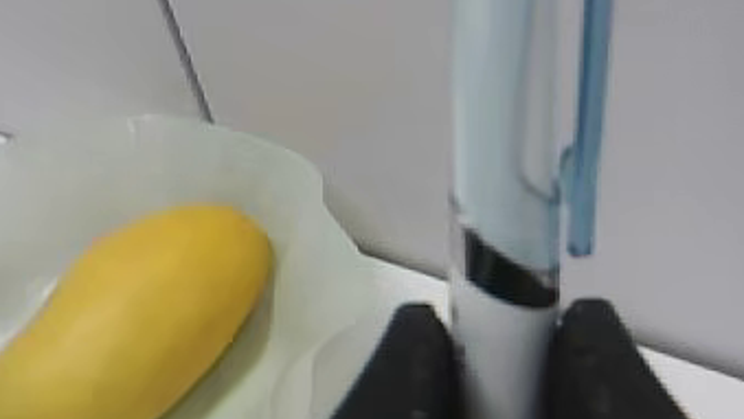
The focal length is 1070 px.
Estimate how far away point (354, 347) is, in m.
0.45
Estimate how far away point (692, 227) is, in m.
0.38
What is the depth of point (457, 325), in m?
0.11
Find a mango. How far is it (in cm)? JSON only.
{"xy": [150, 306], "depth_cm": 41.0}
